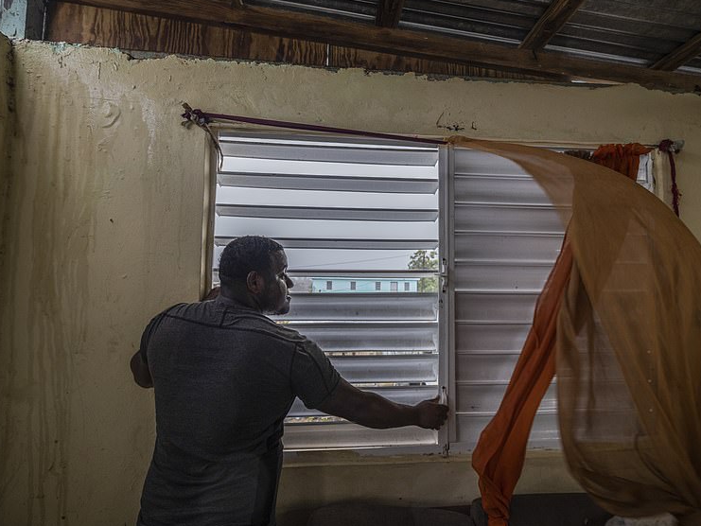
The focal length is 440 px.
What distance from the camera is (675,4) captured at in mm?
1641

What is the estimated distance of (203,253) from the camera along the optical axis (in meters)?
1.80

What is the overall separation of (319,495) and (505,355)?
946 millimetres

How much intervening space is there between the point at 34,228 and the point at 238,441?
122 cm

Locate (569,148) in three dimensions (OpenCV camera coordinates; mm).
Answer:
(998, -523, 1929)

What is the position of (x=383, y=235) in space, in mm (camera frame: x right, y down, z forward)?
(145, -121, 1864)

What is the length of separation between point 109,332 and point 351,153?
121 cm

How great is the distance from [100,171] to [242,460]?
1.27m

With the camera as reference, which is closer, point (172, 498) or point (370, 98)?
point (172, 498)

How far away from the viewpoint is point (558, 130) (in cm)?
193

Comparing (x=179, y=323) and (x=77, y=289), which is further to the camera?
(x=77, y=289)

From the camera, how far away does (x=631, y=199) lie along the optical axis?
135 cm

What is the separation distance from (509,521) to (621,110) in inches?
71.8

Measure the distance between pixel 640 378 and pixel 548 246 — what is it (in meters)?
0.80

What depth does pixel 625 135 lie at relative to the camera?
1942 millimetres

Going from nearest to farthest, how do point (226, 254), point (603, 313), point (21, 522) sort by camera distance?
point (603, 313) → point (226, 254) → point (21, 522)

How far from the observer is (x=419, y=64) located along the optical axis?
206 centimetres

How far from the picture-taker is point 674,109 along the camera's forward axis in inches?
77.9

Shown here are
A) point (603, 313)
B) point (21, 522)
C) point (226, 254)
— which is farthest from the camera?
point (21, 522)

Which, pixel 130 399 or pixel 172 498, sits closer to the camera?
pixel 172 498

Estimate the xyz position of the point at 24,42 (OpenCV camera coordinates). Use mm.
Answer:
(-1316, -896, 1800)

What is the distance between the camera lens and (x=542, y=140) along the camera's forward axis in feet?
6.30

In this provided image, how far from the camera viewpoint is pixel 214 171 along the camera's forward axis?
1843 millimetres
